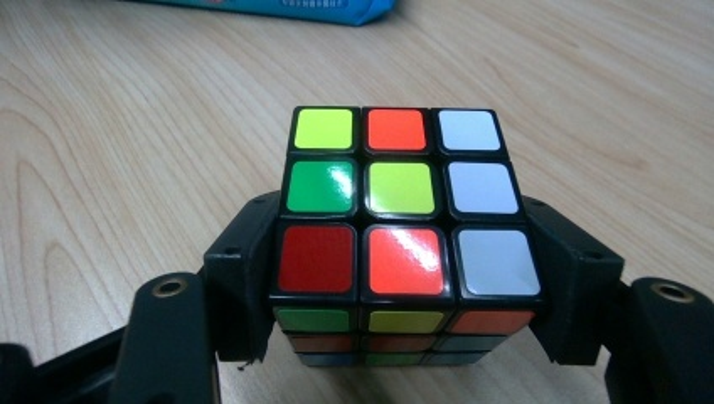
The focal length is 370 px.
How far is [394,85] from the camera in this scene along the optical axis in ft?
0.633

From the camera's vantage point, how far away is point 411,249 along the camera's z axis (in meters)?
0.067

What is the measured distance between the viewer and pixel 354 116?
0.278 ft

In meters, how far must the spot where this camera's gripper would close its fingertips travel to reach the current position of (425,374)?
0.048

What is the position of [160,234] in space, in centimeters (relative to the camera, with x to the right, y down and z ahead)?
(-7.4, 1.2, 13.9)

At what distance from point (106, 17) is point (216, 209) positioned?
0.165m

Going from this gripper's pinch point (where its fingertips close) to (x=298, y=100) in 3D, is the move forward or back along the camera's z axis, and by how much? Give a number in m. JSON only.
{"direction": "forward", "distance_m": 0.072}

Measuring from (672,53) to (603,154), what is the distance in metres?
0.113

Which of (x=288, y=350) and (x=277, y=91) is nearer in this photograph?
(x=288, y=350)

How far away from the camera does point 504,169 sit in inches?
3.03

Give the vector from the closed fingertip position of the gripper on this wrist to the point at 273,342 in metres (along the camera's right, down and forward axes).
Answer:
(-0.036, 0.037, 0.006)

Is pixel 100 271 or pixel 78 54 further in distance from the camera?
pixel 78 54

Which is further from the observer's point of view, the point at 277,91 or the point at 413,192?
the point at 277,91

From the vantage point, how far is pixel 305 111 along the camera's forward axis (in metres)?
0.086

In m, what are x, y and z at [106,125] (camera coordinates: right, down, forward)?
(-0.116, -0.036, 0.169)

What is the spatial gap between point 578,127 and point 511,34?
0.082 meters

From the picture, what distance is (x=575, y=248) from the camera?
0.213 feet

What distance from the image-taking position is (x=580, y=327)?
6.7 centimetres

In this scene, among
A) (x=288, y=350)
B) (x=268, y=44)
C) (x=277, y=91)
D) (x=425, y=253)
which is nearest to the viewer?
(x=425, y=253)

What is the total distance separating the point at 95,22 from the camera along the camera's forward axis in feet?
0.705

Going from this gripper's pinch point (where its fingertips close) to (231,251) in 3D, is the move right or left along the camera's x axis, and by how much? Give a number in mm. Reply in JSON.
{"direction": "left", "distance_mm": 31}

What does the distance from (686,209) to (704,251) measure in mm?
20

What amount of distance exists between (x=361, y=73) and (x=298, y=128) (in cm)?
12.7

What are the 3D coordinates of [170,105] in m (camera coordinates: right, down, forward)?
(-0.091, -0.048, 0.178)

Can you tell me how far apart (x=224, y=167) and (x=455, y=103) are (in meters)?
0.117

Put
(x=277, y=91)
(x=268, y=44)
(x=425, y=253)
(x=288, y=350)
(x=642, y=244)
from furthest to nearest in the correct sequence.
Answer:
1. (x=268, y=44)
2. (x=277, y=91)
3. (x=642, y=244)
4. (x=288, y=350)
5. (x=425, y=253)

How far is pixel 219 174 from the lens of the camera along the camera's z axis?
156 mm
